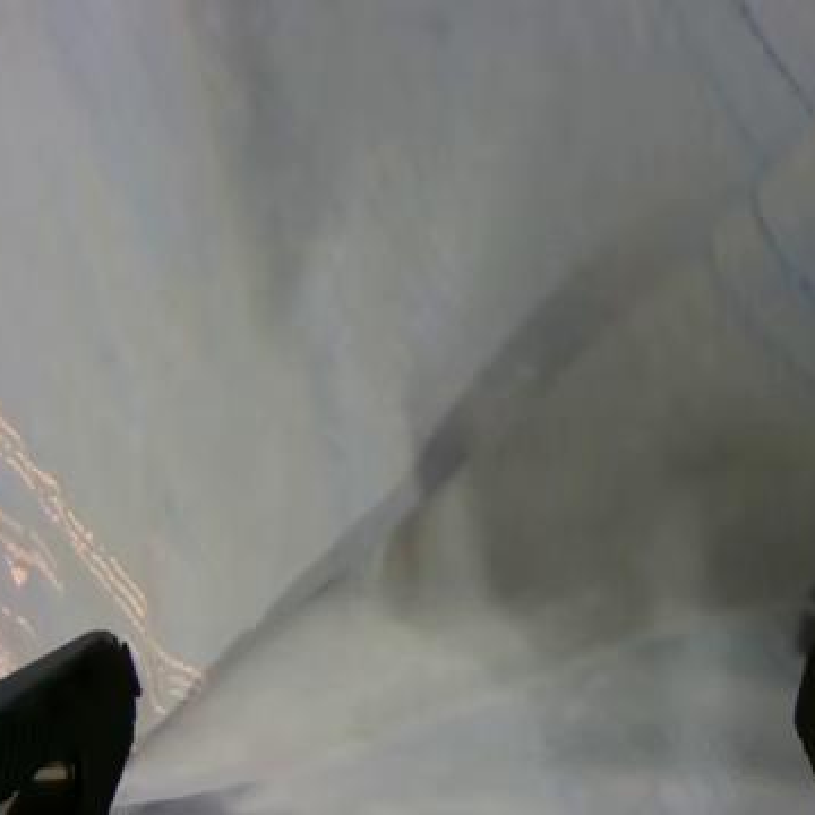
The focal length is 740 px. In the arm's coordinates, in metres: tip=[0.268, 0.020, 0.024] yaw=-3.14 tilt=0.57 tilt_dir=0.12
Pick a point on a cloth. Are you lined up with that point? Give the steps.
Cloth: pixel (424, 297)
Going straight down, the gripper lands at: (576, 539)
Offset right in the picture ≈ -0.030 m
Offset up in the picture ≈ 0.035 m
Picture right, in the arm's axes = (cos(yaw), sin(yaw)) = (cos(-3.14), sin(-3.14)) = (-1.000, -0.002)
Picture up, in the arm's axes = (-sin(yaw), cos(yaw)) = (0.002, -1.000)
Move = offset right · picture right + offset up · picture up = -0.030 · (-1.000, -0.002) + 0.035 · (0.002, -1.000) = (0.030, -0.035) m
New position = tip + move = (0.268, 0.020) + (0.030, -0.035) = (0.298, -0.015) m
Length of the move = √(0.030² + (-0.035)²) = 0.046 m
Lined up (within 0.02 m)? 0.046 ≥ 0.02, so no
